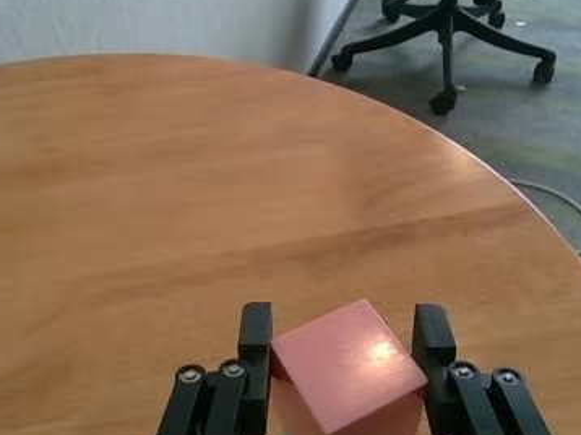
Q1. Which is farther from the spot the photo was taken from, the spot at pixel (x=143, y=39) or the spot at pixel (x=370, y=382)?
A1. spot at pixel (x=143, y=39)

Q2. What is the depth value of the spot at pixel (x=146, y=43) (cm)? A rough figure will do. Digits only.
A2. 95

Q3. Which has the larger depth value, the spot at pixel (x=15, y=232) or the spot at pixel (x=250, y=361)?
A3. spot at pixel (x=15, y=232)

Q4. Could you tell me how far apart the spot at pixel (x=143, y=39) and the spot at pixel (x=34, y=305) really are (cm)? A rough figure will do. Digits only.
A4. 71

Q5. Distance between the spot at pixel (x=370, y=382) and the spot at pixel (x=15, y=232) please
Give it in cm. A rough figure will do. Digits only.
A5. 25

